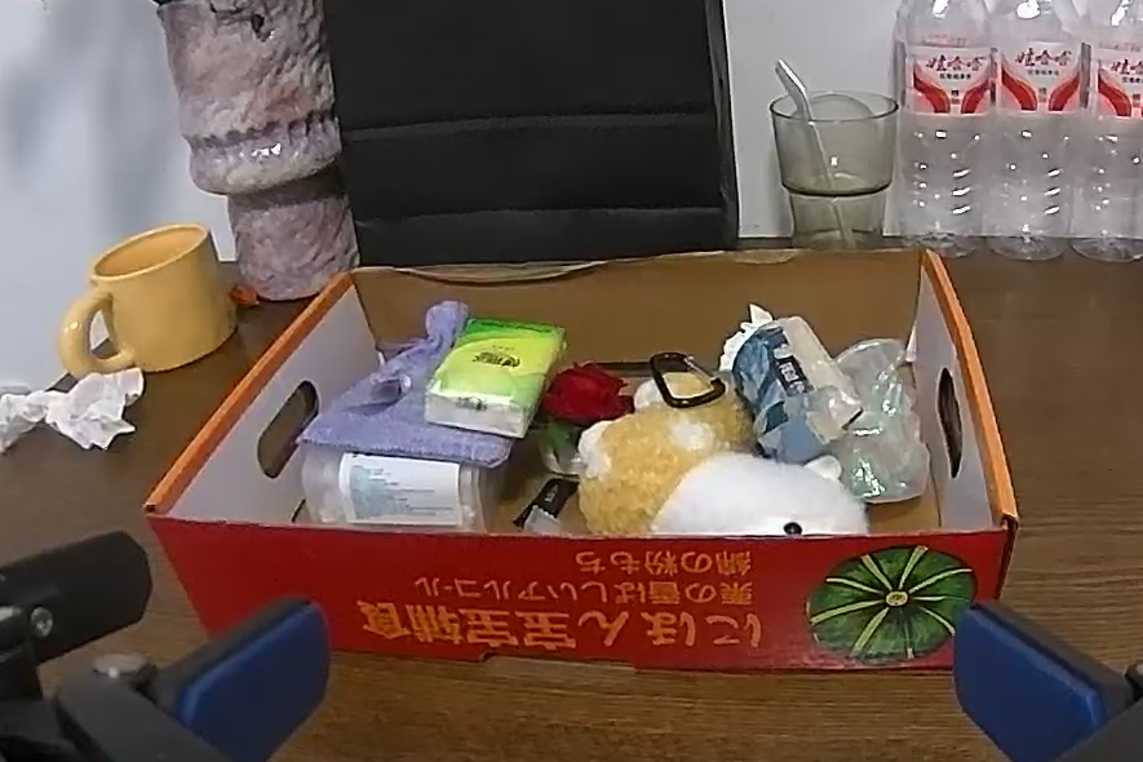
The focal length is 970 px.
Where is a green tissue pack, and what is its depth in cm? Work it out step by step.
Position in the image: (499, 372)
Edges: (441, 363), (546, 385)
Size in pixels = sqrt((546 - 441)^2 + (385 - 363)^2) = 107 px
True size: about 4.9 cm
Distance = focal length * true size / size in pixels = 970 * 4.9 / 107 = 44.4 cm
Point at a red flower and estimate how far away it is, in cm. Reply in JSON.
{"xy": [586, 393], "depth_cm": 44.1}
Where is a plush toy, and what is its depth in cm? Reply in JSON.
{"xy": [707, 474], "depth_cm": 36.7}
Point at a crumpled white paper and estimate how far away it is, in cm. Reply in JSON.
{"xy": [66, 411], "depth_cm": 54.5}
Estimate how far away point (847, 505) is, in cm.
35.7
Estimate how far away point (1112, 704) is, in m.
0.090
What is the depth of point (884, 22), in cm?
61.8
